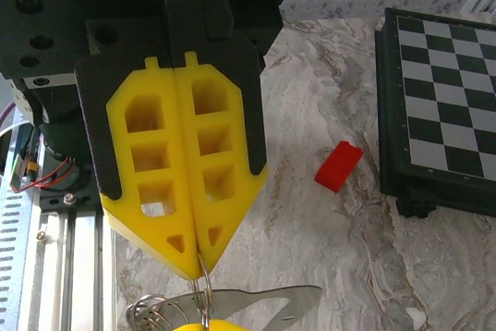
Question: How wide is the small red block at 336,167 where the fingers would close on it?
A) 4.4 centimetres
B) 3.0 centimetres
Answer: B

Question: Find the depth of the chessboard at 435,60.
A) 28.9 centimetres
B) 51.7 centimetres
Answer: B

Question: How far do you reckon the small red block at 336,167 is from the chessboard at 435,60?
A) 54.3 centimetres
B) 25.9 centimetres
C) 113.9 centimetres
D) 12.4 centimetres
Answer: B

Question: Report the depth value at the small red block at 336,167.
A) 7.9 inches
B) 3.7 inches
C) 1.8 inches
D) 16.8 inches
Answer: D

